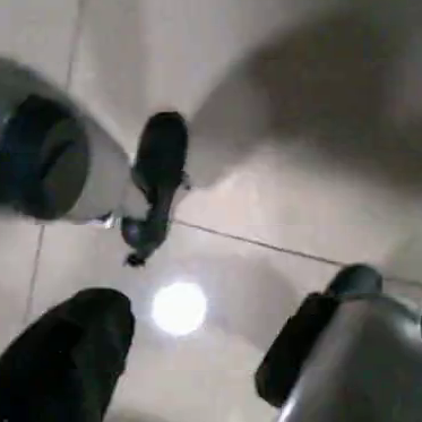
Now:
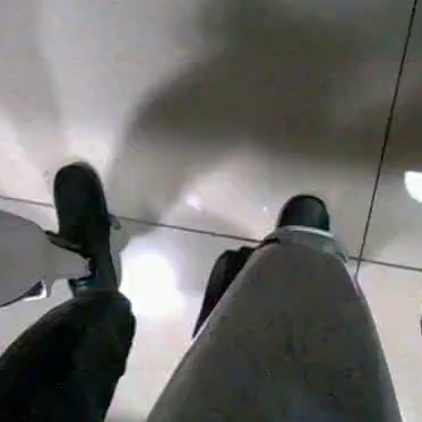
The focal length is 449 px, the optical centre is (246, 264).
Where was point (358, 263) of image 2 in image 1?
out of view
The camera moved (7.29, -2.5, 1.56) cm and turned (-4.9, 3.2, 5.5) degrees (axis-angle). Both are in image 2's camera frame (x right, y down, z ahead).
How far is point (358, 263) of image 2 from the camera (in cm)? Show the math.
Same point in image 1: out of view, so can't triangulate
Depth ≈ 46.9 cm
